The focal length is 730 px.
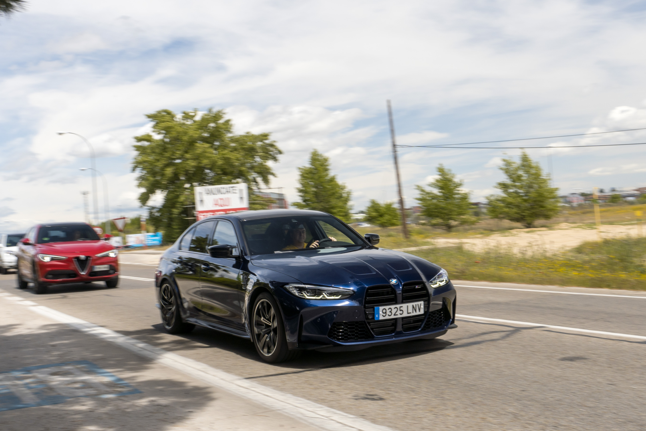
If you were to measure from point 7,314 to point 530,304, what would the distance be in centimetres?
928

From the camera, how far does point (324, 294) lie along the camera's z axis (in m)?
6.70

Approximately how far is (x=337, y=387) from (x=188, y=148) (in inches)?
1952

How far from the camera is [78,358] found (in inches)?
322

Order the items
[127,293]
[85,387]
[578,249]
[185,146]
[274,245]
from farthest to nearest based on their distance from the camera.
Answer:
[185,146] > [578,249] > [127,293] > [274,245] > [85,387]

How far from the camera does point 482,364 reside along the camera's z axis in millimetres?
6704

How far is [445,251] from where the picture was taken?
82.4 feet

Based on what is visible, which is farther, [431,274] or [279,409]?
[431,274]

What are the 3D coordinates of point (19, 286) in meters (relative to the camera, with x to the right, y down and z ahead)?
(-8.33, 1.94, 19.99)

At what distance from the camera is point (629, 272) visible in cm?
1488

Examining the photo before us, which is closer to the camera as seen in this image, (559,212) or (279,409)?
(279,409)

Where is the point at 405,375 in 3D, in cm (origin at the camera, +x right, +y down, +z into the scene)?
(73, 142, 642)

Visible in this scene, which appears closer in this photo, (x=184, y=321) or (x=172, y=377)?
(x=172, y=377)

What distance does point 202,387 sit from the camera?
641cm

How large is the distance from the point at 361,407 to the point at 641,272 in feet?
36.4

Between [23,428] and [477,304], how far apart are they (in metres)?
7.59

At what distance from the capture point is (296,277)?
6.92m

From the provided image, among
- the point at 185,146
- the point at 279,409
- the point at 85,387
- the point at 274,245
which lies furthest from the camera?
the point at 185,146

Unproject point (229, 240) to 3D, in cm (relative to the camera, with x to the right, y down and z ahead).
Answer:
(-109, 29, 847)

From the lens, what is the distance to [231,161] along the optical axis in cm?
5478

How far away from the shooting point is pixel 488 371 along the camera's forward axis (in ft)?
21.0

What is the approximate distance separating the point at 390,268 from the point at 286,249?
145 centimetres

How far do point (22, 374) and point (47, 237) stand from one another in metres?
12.1
